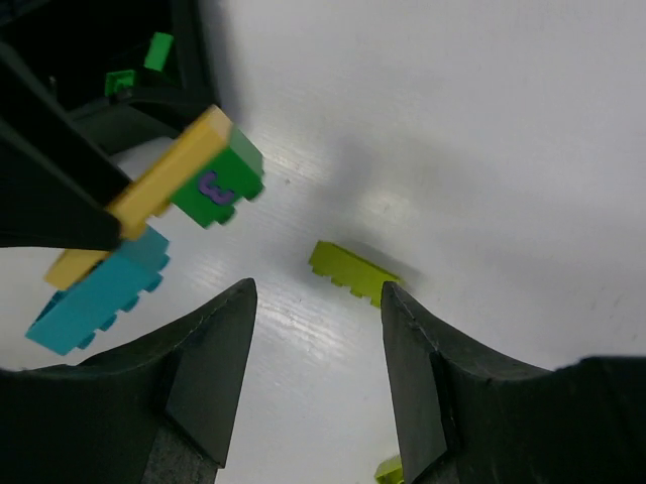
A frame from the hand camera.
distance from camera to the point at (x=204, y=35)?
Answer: 33 cm.
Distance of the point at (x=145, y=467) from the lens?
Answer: 7 cm.
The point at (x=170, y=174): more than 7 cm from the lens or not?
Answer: Yes.
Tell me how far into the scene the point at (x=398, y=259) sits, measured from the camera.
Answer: 29 cm.
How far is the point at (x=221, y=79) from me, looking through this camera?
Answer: 35 cm.
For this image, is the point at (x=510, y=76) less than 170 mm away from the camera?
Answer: No.
